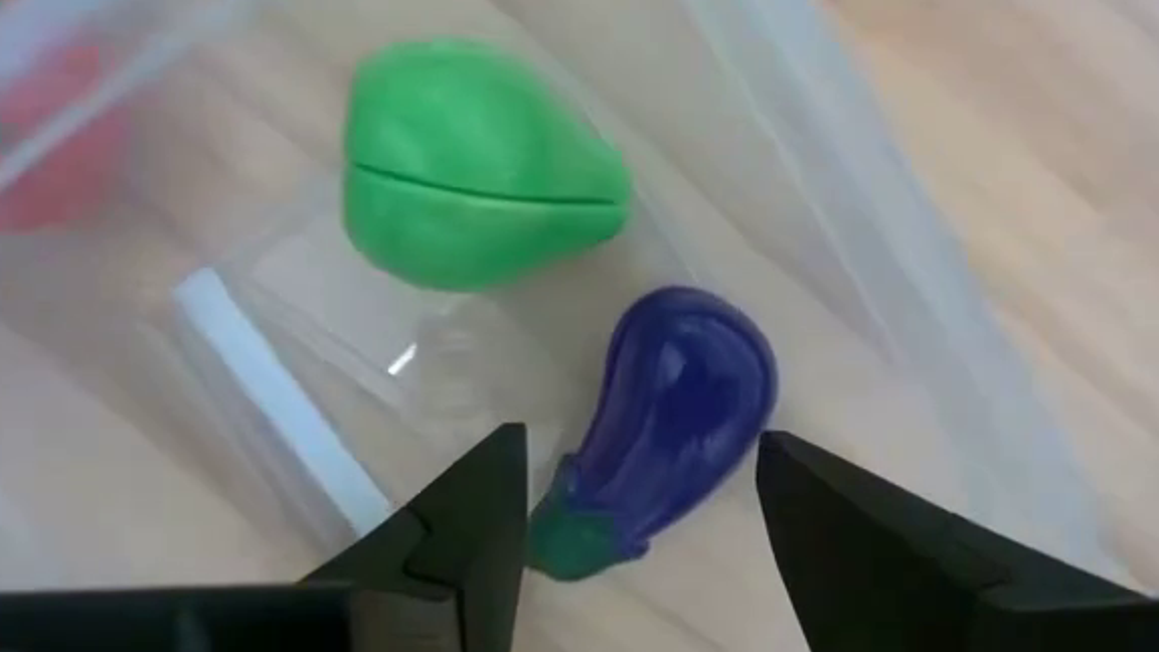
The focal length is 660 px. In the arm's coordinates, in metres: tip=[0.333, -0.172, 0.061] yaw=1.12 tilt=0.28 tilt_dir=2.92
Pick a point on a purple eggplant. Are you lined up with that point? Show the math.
Purple eggplant: pixel (673, 431)
Going straight down, the gripper lands at: (639, 429)
Offset right in the picture: about 0.007 m
Offset up in the picture: about 0.000 m
Picture right, in the arm's axes = (cos(yaw), sin(yaw)) = (cos(1.12), sin(1.12)) = (0.436, 0.900)
Picture up, in the arm's axes = (-sin(yaw), cos(yaw)) = (-0.900, 0.436)
Move = offset right * picture right + offset up * picture up = 0.007 * (0.436, 0.900) + 0.000 * (-0.900, 0.436) = (0.003, 0.006) m
New position = tip + move = (0.333, -0.172) + (0.003, 0.006) = (0.336, -0.166) m
Distance to move = sqrt(0.003^2 + 0.006^2) = 0.007 m
Lined up (within 0.02 m)? 0.007 < 0.02, so yes
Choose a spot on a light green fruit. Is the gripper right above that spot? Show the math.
Light green fruit: pixel (481, 159)
Going straight down, the gripper lands at: (639, 429)
Offset right in the picture: about -0.030 m
Offset up in the picture: about 0.052 m
Picture right, in the arm's axes = (cos(yaw), sin(yaw)) = (cos(1.12), sin(1.12)) = (0.436, 0.900)
Picture up, in the arm's axes = (-sin(yaw), cos(yaw)) = (-0.900, 0.436)
Move = offset right * picture right + offset up * picture up = -0.030 * (0.436, 0.900) + 0.052 * (-0.900, 0.436) = (-0.060, -0.004) m
New position = tip + move = (0.333, -0.172) + (-0.060, -0.004) = (0.273, -0.176) m
Distance to move = sqrt((-0.060)^2 + (-0.004)^2) = 0.060 m
Lined up (within 0.02 m)? 0.060 >= 0.02, so no
